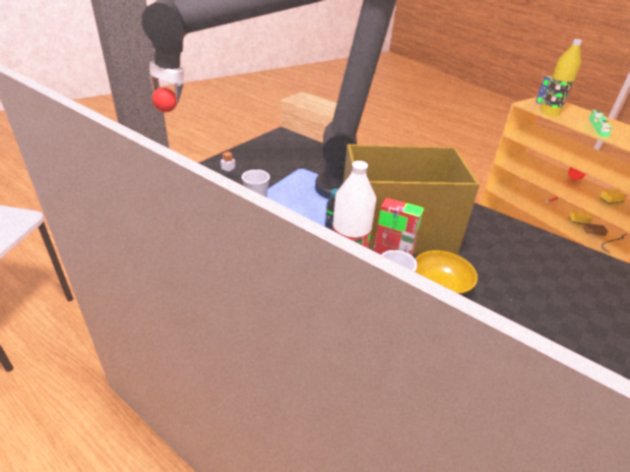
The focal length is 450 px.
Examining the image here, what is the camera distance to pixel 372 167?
1.261 m

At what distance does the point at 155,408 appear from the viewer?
55.39 inches

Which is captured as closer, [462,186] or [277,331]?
[277,331]

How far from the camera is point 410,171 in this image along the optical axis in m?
1.276

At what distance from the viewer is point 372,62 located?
3.848 feet

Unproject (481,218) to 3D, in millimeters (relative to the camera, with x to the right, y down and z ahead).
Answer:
(507, -52, 1366)

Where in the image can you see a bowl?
(447, 270)

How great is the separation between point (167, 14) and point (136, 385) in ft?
3.570

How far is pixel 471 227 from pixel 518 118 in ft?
3.810

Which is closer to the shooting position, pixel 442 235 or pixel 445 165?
pixel 442 235

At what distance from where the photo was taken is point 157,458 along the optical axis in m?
1.480

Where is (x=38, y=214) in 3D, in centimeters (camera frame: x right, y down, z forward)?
(-106.9, -8.2, 174.1)

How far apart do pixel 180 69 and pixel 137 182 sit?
22.89 inches

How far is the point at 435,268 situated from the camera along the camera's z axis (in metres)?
1.156

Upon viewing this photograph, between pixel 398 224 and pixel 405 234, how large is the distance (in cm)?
3.0

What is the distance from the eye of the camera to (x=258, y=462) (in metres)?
1.043

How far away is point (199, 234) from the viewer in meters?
0.726

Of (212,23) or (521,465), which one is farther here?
(212,23)

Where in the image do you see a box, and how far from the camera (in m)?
(398, 227), 1.063 m
